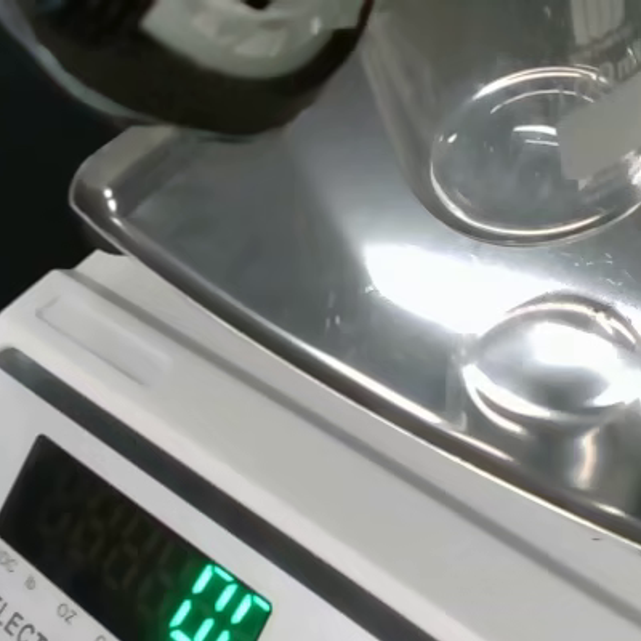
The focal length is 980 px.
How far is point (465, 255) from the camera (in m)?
0.210
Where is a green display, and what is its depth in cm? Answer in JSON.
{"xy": [173, 604], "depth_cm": 20.2}
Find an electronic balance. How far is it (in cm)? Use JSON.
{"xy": [369, 487], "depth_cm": 19.5}
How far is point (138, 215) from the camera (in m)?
0.225
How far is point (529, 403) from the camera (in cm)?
18.4
